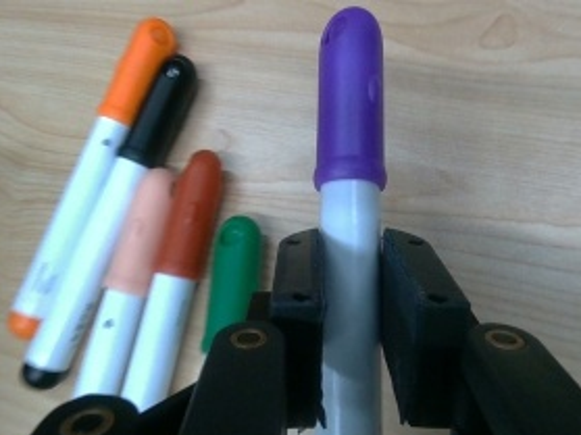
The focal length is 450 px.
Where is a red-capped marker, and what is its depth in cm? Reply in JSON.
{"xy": [182, 257], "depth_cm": 15.5}
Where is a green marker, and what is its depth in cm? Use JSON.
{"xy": [236, 252], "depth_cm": 15.0}
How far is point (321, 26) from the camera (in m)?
0.179
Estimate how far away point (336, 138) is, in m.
0.105
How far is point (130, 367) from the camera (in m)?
0.153
